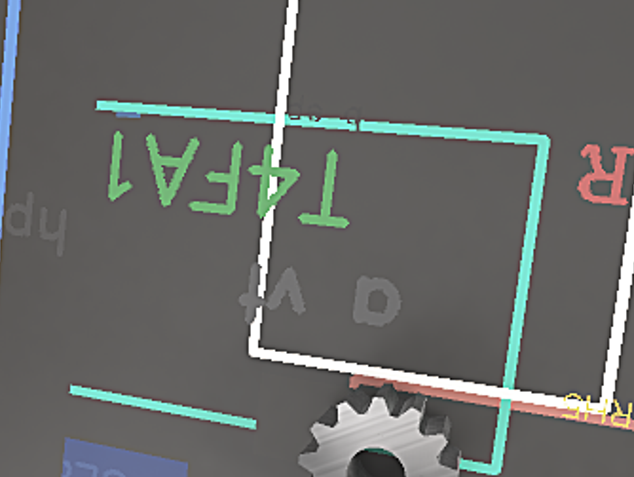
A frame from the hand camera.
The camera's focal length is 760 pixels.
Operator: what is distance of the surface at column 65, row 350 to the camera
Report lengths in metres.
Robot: 0.211 metres from the camera.
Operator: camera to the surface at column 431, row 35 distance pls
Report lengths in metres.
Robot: The depth is 0.191 metres.
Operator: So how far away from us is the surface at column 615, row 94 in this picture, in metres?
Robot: Its depth is about 0.183 metres.
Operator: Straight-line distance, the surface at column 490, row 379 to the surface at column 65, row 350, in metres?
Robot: Approximately 0.117 metres.
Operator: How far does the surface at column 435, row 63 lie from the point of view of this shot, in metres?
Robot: The surface at column 435, row 63 sits about 0.191 metres away.
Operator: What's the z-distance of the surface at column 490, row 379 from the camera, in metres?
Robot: Estimated at 0.187 metres.
